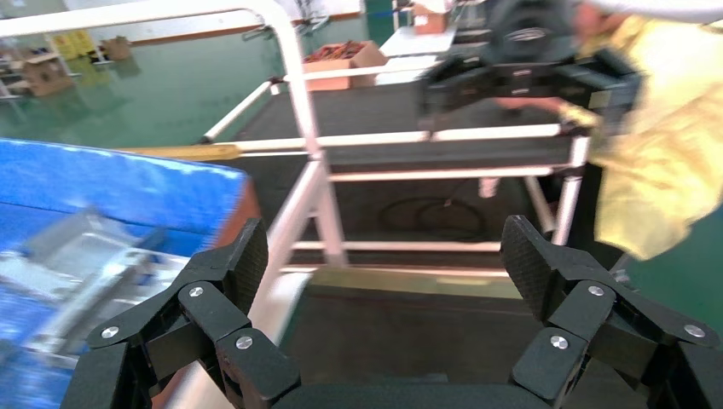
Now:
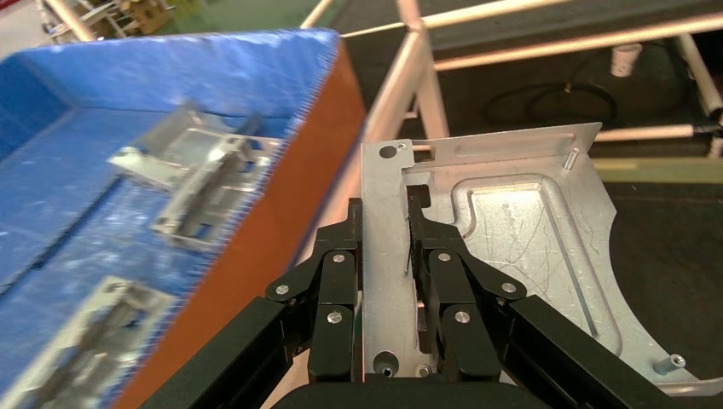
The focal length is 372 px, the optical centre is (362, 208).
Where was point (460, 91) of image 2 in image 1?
[360, 196]
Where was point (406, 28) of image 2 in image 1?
[307, 157]
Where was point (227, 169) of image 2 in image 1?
[122, 281]
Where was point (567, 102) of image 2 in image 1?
[448, 215]
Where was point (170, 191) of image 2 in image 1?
[55, 303]
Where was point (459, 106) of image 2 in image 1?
[359, 209]
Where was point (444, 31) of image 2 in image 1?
[344, 149]
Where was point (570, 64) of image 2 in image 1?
[450, 182]
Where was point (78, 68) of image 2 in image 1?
out of view
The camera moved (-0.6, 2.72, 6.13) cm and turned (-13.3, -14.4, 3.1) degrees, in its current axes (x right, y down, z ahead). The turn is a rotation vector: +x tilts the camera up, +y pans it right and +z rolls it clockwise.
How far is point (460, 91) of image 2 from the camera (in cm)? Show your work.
In image 1: (360, 196)
Lens distortion: small
Corrected for the turn = (360, 196) rotated by (13.3, 14.4, -3.1) degrees = (454, 103)
Disparity in y = 103 - 91 = 12 px
Pixels from centre = 103 - 208 = -105 px
Depth = (focal length * move down - pixels from centre * move ahead) / disparity = (372 * 2.72 - (-105) * 6.13) / 12 = (1011.84 - (-643.65)) / 12 = 1655.49 / 12 = 138.0 cm
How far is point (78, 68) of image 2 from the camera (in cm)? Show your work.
In image 1: out of view, so can't triangulate
Depth: about 46.4 cm
